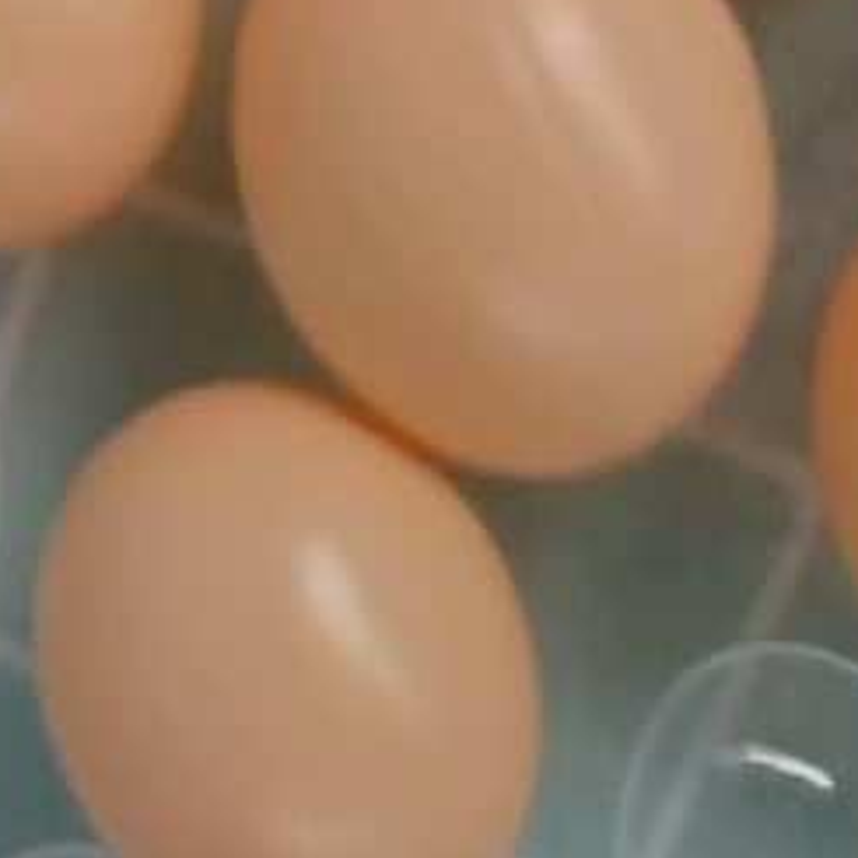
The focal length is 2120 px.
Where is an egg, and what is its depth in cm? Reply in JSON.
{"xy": [499, 110], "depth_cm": 15.2}
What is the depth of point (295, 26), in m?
0.161
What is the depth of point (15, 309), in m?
0.198
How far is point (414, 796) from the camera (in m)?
0.169
